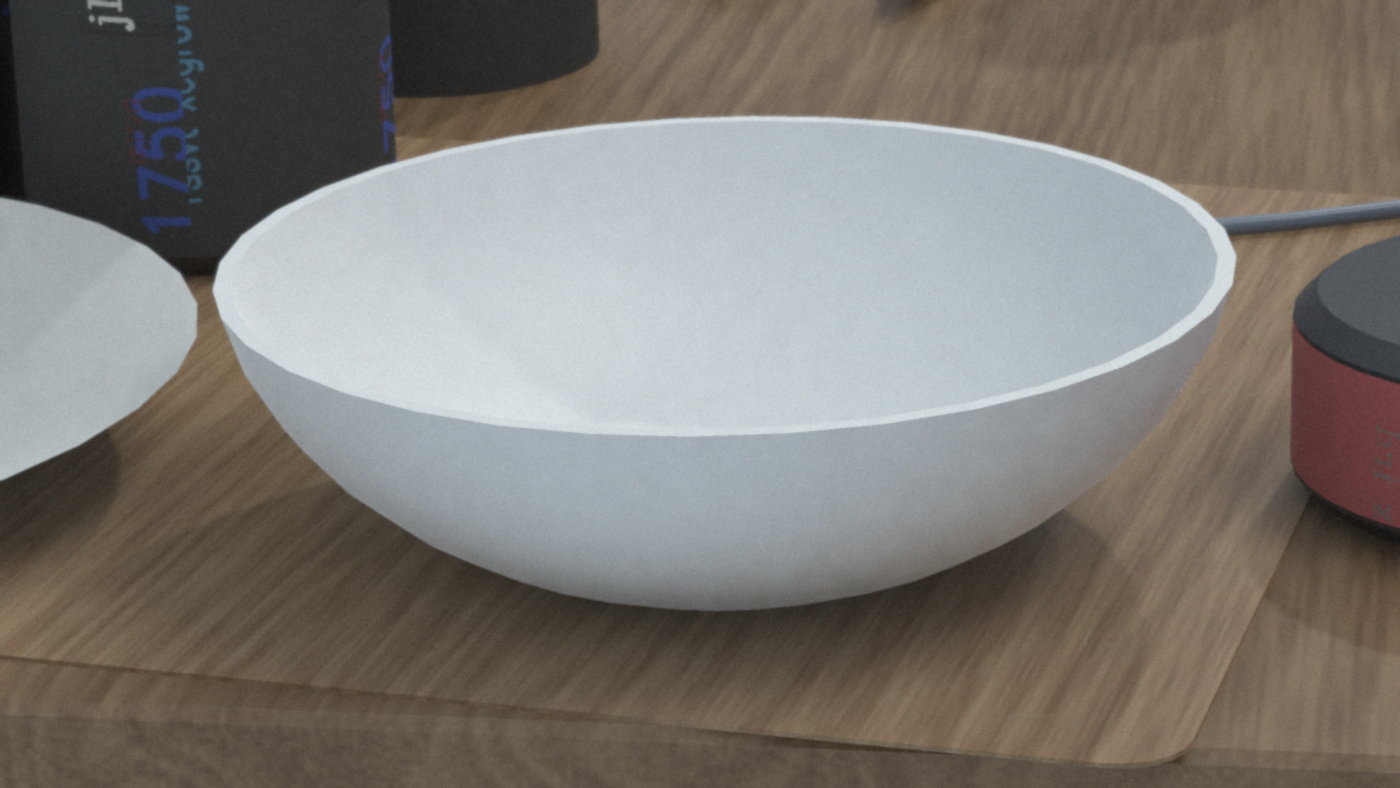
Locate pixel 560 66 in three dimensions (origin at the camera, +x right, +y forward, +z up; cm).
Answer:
(-3.2, 103.1, 7.6)

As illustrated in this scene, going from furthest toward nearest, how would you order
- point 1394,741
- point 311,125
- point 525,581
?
point 311,125 > point 525,581 > point 1394,741

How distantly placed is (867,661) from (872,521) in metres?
0.03

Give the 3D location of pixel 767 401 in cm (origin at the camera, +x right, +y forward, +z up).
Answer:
(1.2, 80.2, -0.1)

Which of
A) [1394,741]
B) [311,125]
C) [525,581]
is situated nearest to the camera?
[1394,741]

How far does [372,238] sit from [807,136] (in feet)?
0.28

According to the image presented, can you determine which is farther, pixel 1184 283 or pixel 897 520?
pixel 1184 283

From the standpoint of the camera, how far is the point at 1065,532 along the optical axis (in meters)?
0.75

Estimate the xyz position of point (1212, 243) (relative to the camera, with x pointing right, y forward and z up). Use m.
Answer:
(0.086, 0.745, 0.025)

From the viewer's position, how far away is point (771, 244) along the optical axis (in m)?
0.82

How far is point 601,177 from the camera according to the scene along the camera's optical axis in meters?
0.82

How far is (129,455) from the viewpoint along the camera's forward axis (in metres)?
0.80

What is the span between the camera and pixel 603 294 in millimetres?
813

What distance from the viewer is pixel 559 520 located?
68.2 centimetres

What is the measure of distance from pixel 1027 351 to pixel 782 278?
2.09 inches

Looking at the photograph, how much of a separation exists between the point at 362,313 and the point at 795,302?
0.08m

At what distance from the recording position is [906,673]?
69.9 centimetres

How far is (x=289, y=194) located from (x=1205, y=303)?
241 mm

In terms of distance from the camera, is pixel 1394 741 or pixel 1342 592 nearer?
pixel 1394 741

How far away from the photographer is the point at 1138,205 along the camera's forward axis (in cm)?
77.8

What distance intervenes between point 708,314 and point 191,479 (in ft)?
0.33

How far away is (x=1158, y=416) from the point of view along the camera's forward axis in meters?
0.72
